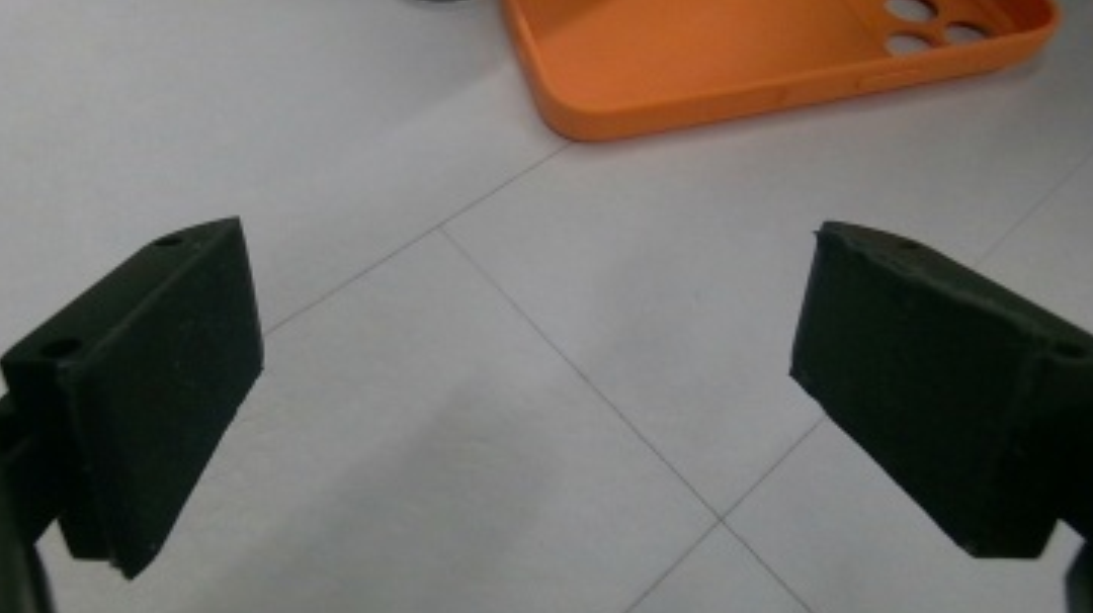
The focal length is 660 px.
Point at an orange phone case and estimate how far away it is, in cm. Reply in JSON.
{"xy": [672, 37], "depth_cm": 20.1}
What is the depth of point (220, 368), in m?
0.090
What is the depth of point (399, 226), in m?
0.166
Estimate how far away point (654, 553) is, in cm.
12.7
